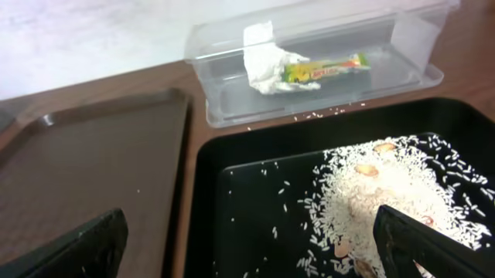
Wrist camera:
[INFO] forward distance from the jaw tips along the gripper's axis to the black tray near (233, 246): 3.4 inches
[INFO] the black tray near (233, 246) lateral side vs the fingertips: left
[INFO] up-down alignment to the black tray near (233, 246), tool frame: down: 4.2 inches
